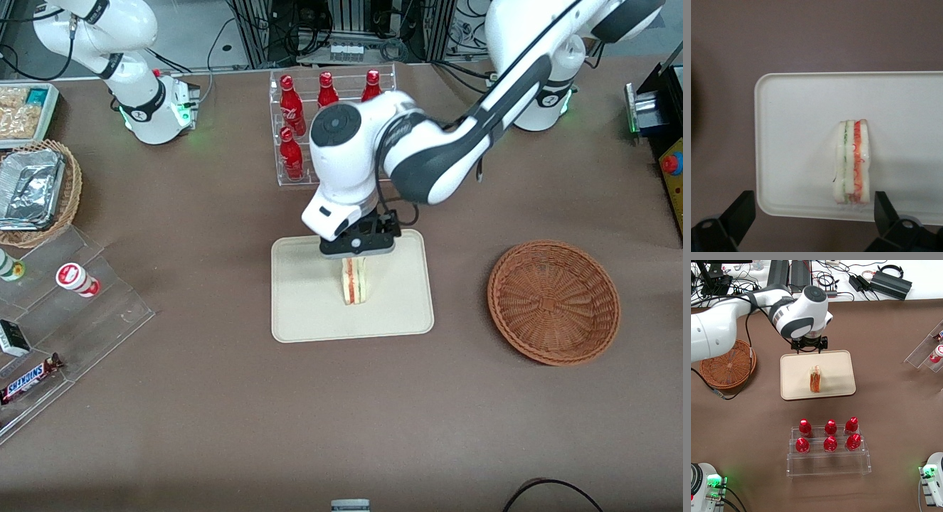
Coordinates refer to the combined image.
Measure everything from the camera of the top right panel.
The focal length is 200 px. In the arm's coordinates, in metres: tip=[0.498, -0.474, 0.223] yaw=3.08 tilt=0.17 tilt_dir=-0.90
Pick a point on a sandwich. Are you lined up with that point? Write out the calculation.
Sandwich: pixel (851, 161)
Going straight down, the gripper lands at: (835, 158)
Offset right in the image: about 0.026 m
Offset up in the image: about -0.003 m
Image right, in the arm's axes = (cos(yaw), sin(yaw)) = (cos(3.08), sin(3.08)) = (-0.998, 0.062)
Image up, in the arm's axes = (-sin(yaw), cos(yaw)) = (-0.062, -0.998)
Move = offset right * image right + offset up * image up = 0.026 * (-0.998, 0.062) + (-0.003) * (-0.062, -0.998) = (-0.026, 0.005) m
Goal = tip + move = (0.498, -0.474) + (-0.026, 0.005) = (0.472, -0.469) m
Distance to move = sqrt((-0.026)^2 + 0.005^2) = 0.026 m
Lined up (within 0.02 m)? 0.026 >= 0.02, so no
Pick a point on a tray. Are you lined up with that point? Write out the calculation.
Tray: pixel (914, 116)
Going straight down, the gripper lands at: (835, 158)
Offset right in the image: about 0.134 m
Offset up in the image: about 0.065 m
Image right, in the arm's axes = (cos(yaw), sin(yaw)) = (cos(3.08), sin(3.08)) = (-0.998, 0.062)
Image up, in the arm's axes = (-sin(yaw), cos(yaw)) = (-0.062, -0.998)
Move = offset right * image right + offset up * image up = 0.134 * (-0.998, 0.062) + 0.065 * (-0.062, -0.998) = (-0.138, -0.057) m
Goal = tip + move = (0.498, -0.474) + (-0.138, -0.057) = (0.360, -0.531) m
Distance to move = sqrt((-0.138)^2 + (-0.057)^2) = 0.149 m
Lined up (within 0.02 m)? 0.149 >= 0.02, so no
